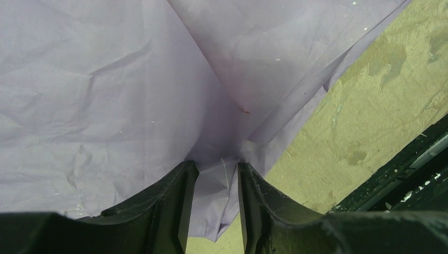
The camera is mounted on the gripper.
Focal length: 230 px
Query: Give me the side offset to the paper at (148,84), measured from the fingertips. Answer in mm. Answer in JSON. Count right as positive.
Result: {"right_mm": -34}
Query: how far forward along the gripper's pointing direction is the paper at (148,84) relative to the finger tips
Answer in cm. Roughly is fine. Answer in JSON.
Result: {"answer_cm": 2}
